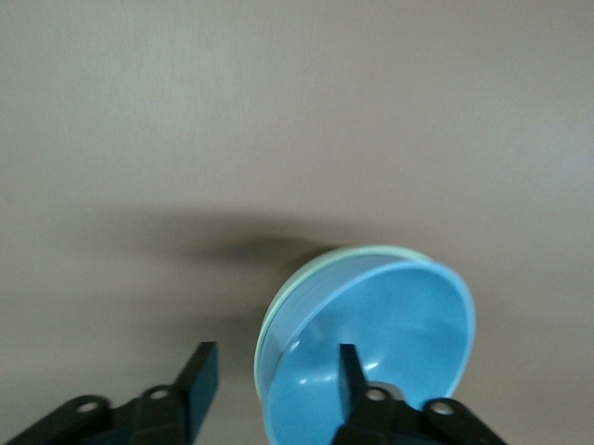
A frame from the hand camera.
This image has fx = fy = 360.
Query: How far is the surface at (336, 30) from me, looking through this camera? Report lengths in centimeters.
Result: Around 22.9cm.
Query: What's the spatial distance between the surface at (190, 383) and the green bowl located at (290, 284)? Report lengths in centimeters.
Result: Around 9.9cm.
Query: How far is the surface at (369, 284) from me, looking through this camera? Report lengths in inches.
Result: Around 9.2in.
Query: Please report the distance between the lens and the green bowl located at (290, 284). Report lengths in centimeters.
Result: Around 21.5cm.
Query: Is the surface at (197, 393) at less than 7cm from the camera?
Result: No.
